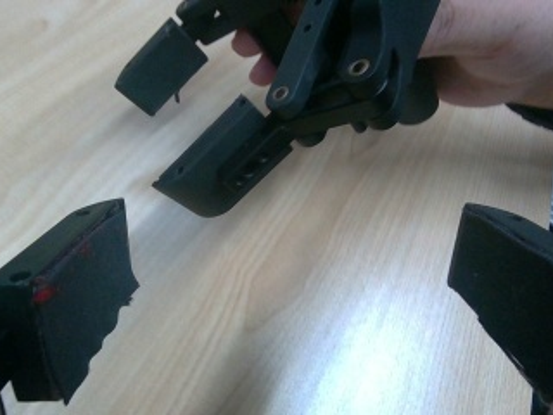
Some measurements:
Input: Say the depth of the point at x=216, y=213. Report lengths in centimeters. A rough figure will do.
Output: 12 cm.
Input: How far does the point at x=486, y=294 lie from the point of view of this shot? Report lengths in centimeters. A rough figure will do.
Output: 9 cm.
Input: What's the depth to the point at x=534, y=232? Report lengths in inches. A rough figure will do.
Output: 3 in.
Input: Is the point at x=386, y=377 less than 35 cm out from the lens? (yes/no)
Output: Yes.
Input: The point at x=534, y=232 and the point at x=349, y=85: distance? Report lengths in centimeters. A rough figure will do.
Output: 5 cm.
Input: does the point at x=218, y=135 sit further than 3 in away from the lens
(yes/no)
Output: Yes.
